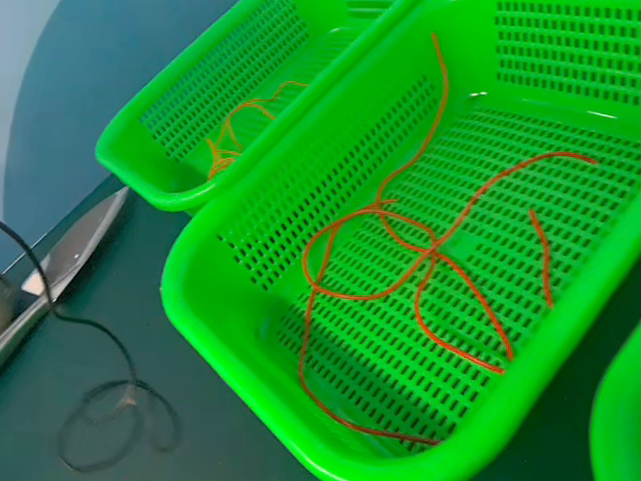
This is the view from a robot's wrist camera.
The distance between the lens and pixel [442, 320] is 394 mm.
Relative to pixel [406, 221], pixel [296, 37] is further back by 240 mm.
From the camera's viewpoint, the farther of pixel [201, 126] and pixel [329, 112] is pixel [201, 126].
The segment joining pixel [42, 306] and pixel [406, 221] has a length of 411 mm.
The depth of pixel [458, 146] is 501 mm.
